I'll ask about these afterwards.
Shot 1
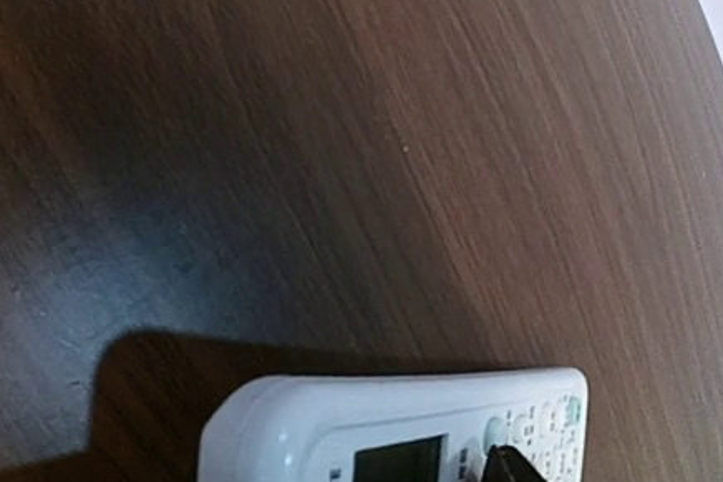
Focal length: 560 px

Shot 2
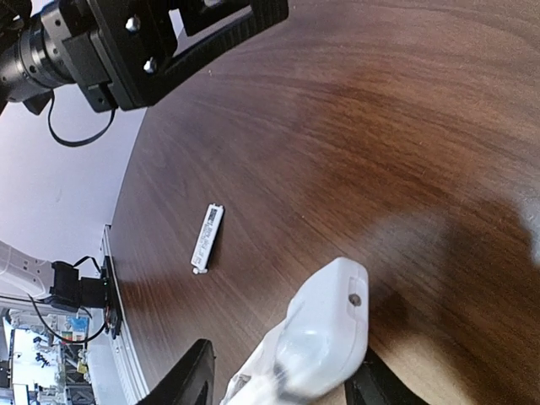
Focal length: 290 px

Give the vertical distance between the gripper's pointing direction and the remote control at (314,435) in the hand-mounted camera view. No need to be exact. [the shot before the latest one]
Up: 3cm.

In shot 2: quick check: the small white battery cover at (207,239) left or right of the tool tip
Left.

